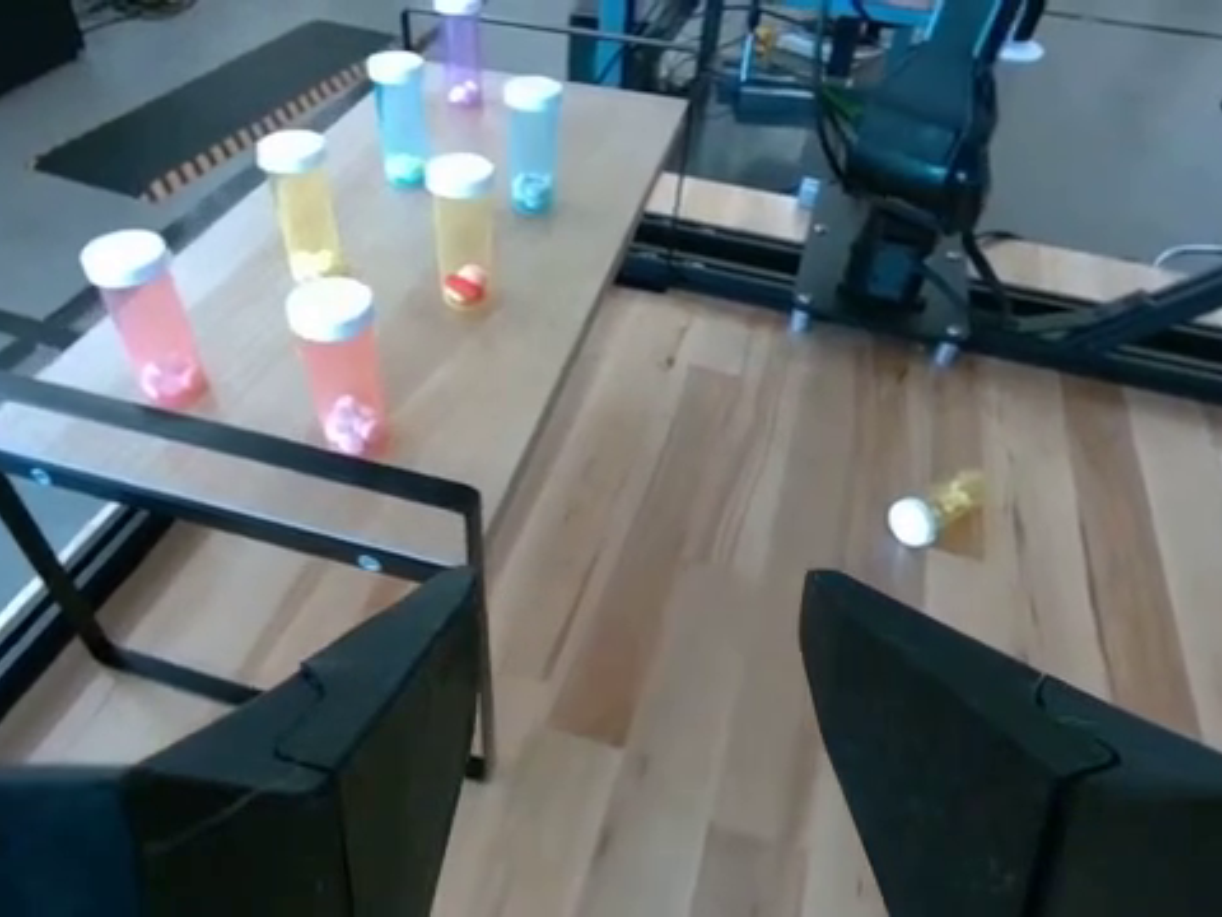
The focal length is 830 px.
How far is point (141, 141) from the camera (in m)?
2.56
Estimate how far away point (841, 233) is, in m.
0.66
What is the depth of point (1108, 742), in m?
0.06
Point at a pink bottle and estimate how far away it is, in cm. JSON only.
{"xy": [123, 255], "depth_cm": 27.7}
